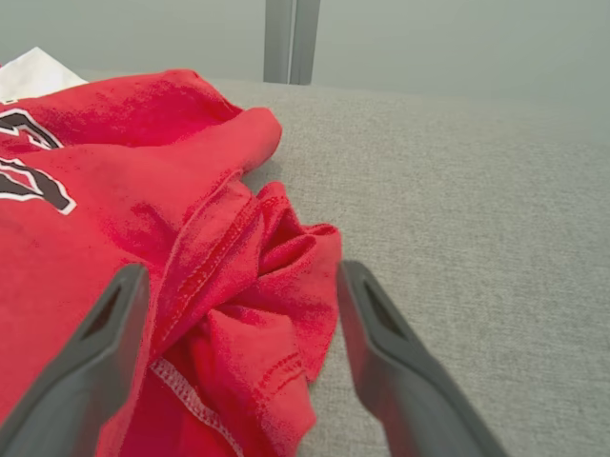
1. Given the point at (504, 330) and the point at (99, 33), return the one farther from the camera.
point at (99, 33)
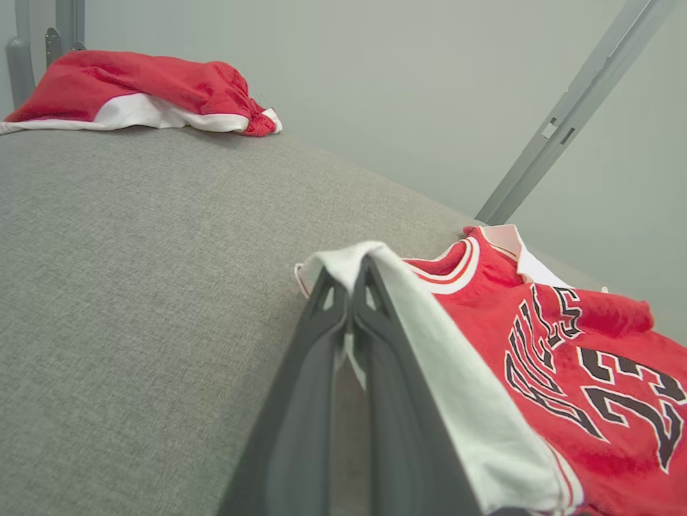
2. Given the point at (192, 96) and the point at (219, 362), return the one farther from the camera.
point at (192, 96)
